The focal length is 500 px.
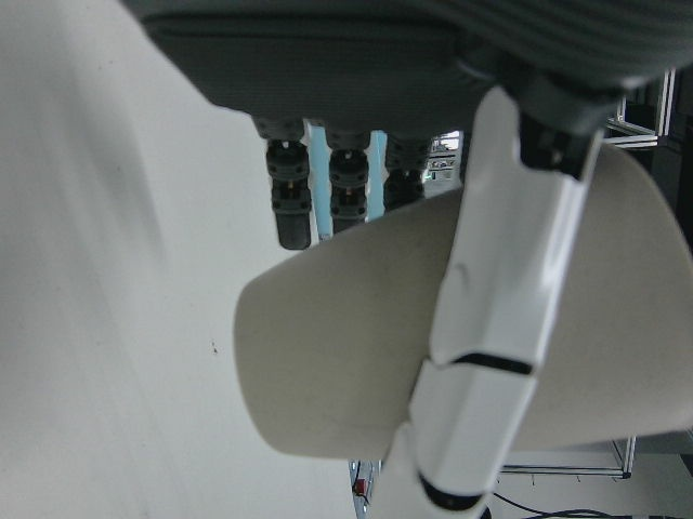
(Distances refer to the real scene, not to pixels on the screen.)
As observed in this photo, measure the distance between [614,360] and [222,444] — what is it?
314mm

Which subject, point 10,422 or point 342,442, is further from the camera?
point 10,422

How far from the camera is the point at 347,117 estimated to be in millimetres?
96

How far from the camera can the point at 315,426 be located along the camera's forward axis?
115mm

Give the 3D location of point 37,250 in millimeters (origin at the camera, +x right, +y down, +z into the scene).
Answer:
(-126, -3, 203)

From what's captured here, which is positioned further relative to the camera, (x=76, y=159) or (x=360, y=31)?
(x=76, y=159)

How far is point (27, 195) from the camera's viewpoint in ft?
0.654

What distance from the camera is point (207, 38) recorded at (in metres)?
0.079

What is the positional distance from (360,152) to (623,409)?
12.8 centimetres

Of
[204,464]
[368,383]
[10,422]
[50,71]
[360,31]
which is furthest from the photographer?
[204,464]

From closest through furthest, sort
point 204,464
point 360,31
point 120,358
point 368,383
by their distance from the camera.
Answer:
1. point 360,31
2. point 368,383
3. point 120,358
4. point 204,464

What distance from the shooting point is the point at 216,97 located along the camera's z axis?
93mm

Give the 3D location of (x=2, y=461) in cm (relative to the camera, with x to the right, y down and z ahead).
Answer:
(-12.8, 7.5, 18.4)

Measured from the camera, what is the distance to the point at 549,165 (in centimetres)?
7.4

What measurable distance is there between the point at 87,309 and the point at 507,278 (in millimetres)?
211

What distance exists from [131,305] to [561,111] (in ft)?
0.796

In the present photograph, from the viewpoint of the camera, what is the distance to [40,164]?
0.207m

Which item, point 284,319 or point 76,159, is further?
point 76,159

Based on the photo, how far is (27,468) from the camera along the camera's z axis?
0.194 meters

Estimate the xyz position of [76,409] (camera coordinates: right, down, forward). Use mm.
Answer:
(-120, 67, 221)

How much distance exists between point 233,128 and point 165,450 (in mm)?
240

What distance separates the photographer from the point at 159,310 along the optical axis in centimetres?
28.7

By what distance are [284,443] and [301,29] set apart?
3.61 inches
